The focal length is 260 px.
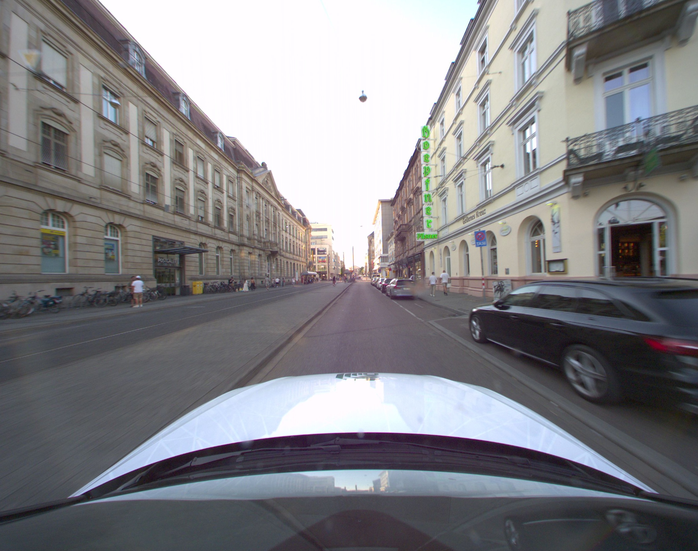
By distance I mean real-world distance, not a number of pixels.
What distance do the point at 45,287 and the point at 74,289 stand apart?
1469 millimetres

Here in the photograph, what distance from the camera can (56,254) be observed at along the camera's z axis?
1502 centimetres

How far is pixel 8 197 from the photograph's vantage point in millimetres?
12582

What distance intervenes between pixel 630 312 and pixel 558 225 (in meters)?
8.36

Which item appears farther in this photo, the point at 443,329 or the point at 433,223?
the point at 433,223

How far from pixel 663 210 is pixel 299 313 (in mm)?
12200

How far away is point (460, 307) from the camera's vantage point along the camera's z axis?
12.3m

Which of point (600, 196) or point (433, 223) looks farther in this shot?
point (433, 223)

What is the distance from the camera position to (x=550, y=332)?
364 cm

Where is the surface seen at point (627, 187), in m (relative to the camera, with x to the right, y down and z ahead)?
(8.53, -2.68, 8.15)

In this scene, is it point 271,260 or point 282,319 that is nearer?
point 282,319

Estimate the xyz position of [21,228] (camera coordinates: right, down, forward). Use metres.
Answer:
(-16.66, -2.25, 13.08)

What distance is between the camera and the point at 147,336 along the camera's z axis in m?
7.01

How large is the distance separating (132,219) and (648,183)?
2795 cm

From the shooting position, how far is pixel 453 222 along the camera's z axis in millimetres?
19827

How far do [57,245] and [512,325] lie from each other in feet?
74.3

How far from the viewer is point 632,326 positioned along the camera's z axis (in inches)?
104

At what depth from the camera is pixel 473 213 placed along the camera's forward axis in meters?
16.5

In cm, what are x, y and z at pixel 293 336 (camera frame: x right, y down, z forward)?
(-150, 153, 647)

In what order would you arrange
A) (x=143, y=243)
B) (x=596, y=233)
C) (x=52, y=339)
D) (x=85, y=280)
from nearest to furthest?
(x=52, y=339)
(x=596, y=233)
(x=85, y=280)
(x=143, y=243)

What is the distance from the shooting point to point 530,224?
11595 millimetres

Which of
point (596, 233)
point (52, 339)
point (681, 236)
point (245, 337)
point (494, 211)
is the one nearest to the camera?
point (245, 337)

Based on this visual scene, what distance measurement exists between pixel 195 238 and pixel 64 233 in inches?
460
